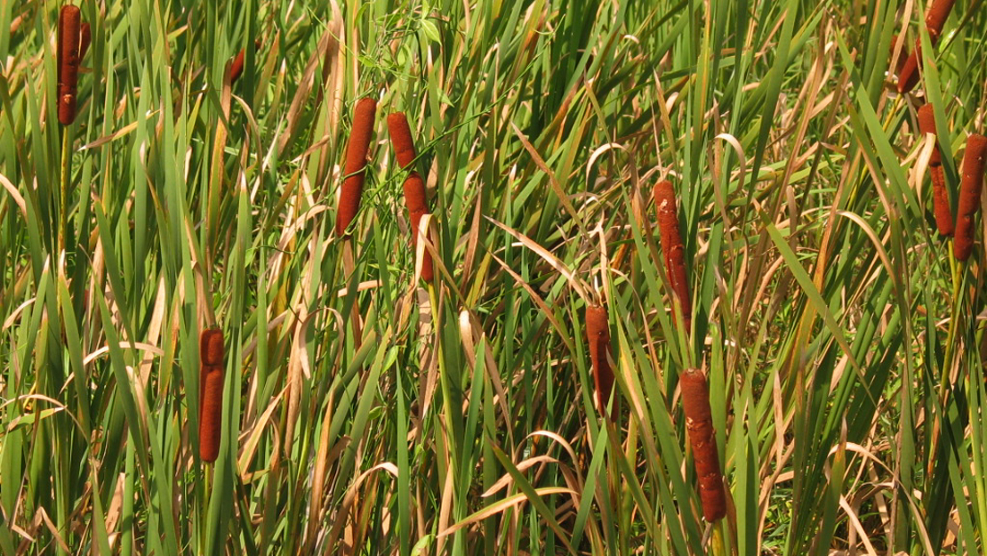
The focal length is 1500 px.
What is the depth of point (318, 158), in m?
2.05
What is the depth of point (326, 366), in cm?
191.9
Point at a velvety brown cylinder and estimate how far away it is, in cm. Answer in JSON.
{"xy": [411, 181], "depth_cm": 161.0}
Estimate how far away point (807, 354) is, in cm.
183.5
